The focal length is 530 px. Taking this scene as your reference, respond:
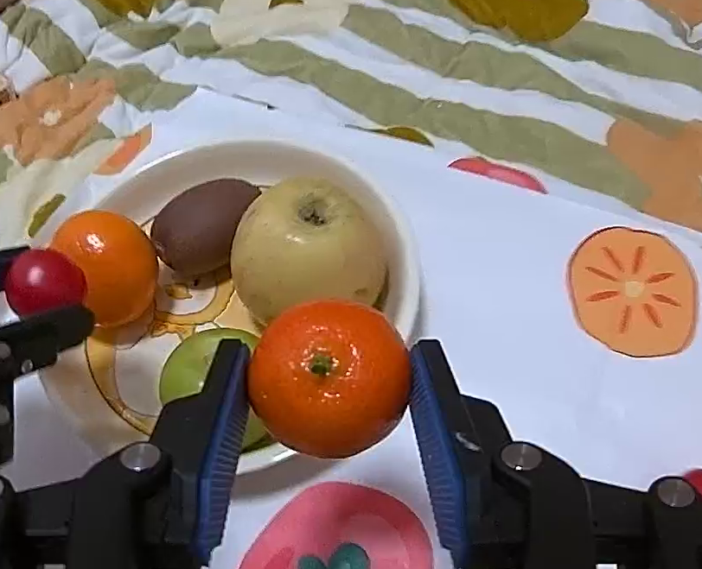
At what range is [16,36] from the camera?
0.741m

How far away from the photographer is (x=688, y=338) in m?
0.239

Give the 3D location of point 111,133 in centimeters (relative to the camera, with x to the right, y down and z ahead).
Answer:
(-34.1, -21.0, 67.9)

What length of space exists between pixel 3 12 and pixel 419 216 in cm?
95.6

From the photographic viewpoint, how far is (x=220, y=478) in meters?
0.084

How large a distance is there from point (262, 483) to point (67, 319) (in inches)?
4.35

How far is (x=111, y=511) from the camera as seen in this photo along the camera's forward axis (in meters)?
0.063

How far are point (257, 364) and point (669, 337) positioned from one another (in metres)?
0.226

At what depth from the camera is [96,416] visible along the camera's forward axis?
22.2 centimetres

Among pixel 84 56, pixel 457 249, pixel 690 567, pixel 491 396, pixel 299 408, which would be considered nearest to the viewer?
pixel 690 567

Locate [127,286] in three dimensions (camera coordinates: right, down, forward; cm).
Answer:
(-10.7, 0.3, 24.0)

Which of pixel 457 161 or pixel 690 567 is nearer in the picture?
pixel 690 567

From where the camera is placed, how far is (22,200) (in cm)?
60.5

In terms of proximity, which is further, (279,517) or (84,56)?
(84,56)

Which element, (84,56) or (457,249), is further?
(84,56)

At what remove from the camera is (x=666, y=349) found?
0.780ft

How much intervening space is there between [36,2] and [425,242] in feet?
3.091

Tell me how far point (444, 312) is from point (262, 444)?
0.111 meters

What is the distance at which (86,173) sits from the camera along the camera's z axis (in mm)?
632

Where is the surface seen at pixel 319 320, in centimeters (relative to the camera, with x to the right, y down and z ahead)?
(-0.7, 0.8, 11.5)

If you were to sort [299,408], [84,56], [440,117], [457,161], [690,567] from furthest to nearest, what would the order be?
[84,56]
[440,117]
[457,161]
[299,408]
[690,567]

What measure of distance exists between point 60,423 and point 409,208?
0.228 m

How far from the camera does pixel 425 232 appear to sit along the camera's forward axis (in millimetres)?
294
